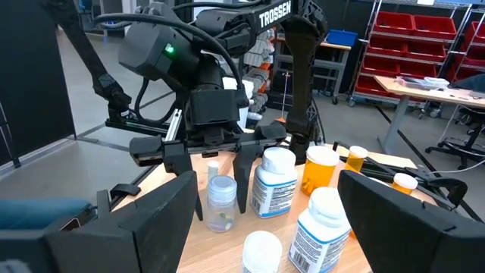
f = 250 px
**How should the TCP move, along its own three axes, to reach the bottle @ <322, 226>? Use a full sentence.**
It's 6.1 cm to the right, 9.6 cm down and 8.2 cm forward in the gripper's frame.

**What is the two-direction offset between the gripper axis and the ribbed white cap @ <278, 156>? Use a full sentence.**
Move the gripper 3.1 cm to the right and 6.7 cm down.

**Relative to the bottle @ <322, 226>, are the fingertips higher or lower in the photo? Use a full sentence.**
In the photo, the fingertips appear higher than the bottle @ <322, 226>.

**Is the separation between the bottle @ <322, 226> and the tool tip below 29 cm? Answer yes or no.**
yes

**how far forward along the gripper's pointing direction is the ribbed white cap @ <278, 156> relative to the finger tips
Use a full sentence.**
To be level with the ribbed white cap @ <278, 156>, the gripper must still advance 16.8 cm.

